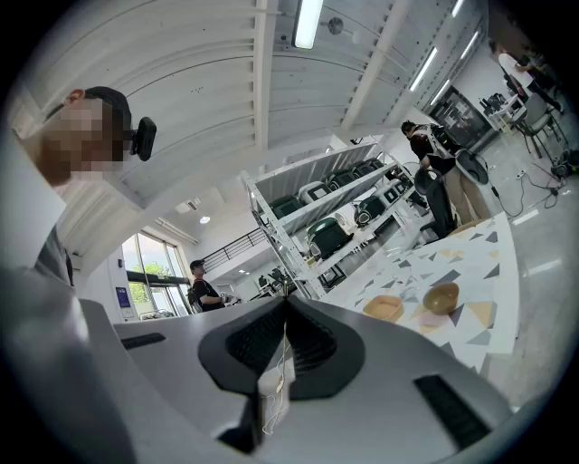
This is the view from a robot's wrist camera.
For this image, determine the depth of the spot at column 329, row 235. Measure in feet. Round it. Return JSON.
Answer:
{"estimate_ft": 4}
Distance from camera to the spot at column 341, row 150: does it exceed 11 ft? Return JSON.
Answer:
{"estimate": false}
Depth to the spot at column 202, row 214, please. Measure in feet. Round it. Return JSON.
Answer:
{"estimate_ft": 18}
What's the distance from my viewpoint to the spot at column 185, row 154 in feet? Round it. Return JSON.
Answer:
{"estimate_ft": 5}
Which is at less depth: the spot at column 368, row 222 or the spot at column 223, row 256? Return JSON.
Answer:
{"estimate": "spot at column 368, row 222"}
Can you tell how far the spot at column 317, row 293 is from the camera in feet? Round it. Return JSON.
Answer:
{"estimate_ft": 3}
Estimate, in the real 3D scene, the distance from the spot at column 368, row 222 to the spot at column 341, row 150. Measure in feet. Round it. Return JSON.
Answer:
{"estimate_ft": 3}
